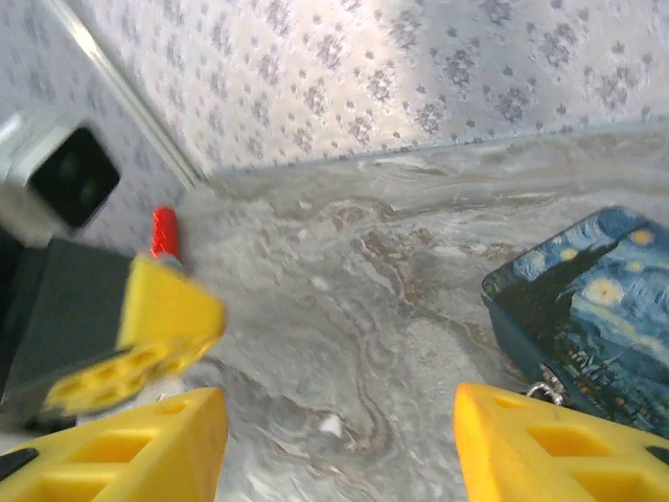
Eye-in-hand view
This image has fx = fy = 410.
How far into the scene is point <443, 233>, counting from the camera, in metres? 0.473 m or so.
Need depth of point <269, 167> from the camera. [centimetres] Estimated at 80.1 cm.
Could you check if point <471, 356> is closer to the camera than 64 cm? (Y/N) Y
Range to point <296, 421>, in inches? Point <296, 421> sits about 14.8 in away.
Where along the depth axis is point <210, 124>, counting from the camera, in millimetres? Point <210, 124> sits about 794 mm away.
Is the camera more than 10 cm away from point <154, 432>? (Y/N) N
